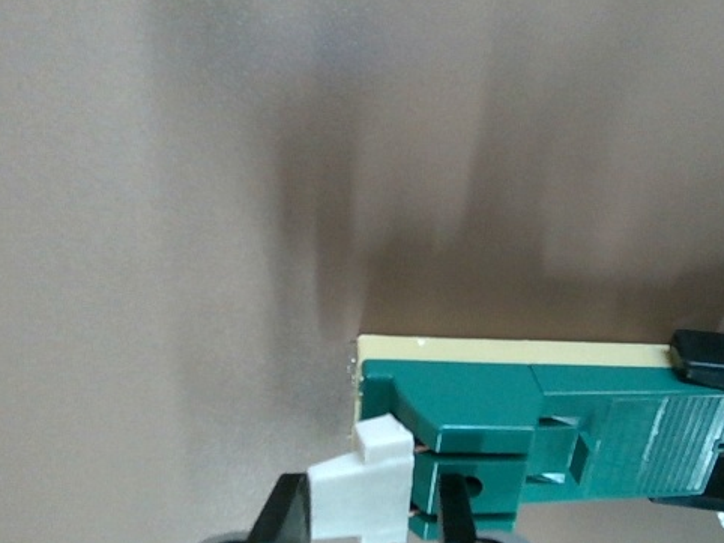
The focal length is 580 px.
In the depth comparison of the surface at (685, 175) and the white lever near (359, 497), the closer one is the white lever near (359, 497).
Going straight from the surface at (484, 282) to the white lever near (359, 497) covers 3.0 in.
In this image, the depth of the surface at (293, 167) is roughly 6.6 in.
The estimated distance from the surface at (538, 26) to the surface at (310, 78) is 2.5 in.
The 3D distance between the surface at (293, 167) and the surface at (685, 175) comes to 4.6 in.
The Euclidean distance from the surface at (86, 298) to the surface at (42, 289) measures 0.5 in.
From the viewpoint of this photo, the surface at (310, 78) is 6.2 in away.
